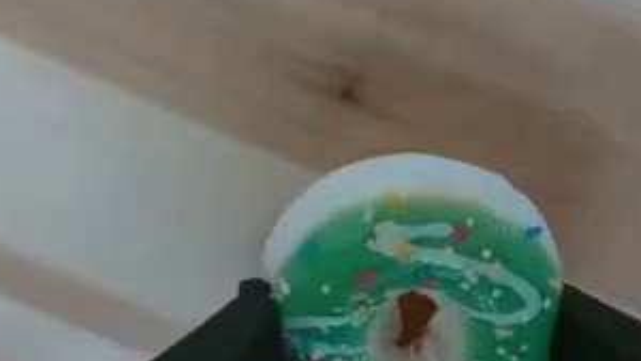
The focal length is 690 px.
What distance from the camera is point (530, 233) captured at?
87mm

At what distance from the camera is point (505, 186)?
8.8cm

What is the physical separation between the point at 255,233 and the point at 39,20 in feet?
0.143

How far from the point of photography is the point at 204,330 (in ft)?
0.289

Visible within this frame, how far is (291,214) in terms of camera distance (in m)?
0.093

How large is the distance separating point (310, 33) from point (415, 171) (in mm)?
26

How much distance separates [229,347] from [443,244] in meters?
0.029

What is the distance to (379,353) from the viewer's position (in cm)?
9.7

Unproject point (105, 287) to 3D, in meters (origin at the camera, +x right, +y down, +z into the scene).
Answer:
(-0.034, 0.017, 0.113)

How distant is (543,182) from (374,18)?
3.5cm

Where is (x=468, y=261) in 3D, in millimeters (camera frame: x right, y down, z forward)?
(19, 10, 87)

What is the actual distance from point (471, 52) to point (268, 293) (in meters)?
0.044

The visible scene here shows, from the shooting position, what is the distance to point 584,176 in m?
0.103

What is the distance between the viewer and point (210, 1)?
0.097 m

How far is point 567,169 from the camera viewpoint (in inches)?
4.03

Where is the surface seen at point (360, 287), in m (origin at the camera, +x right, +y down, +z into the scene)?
(0.005, 0.014, 0.088)

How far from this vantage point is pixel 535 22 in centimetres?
9.5

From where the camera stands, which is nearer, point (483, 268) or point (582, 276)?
point (483, 268)
